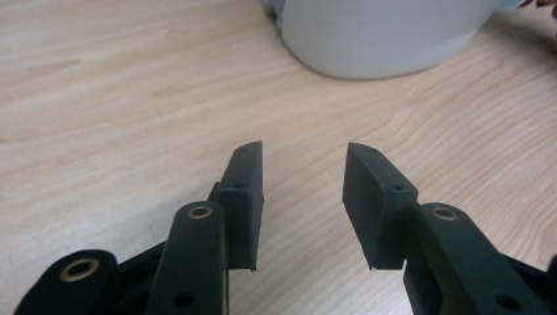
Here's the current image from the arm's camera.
**I want to know how far the surface at <50, 85> is from the camera.
[A] 127 mm
[B] 193 mm**
B

**I want to know how far the surface at <223, 99> is from the camera.
[A] 106 mm
[B] 55 mm
[C] 207 mm
[D] 28 mm**
C

**I want to know how far the surface at <167, 88> is from the camera.
[A] 369 mm
[B] 205 mm**
B

**I want to know how far the surface at <465, 248> is from the camera.
[A] 60 mm
[B] 35 mm**
A

**I want to know how far the surface at <279, 37> is from the camera.
[A] 249 mm
[B] 113 mm**
A

